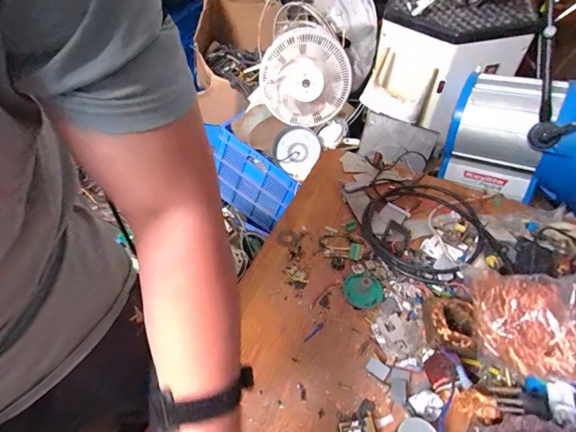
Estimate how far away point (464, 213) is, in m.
0.673
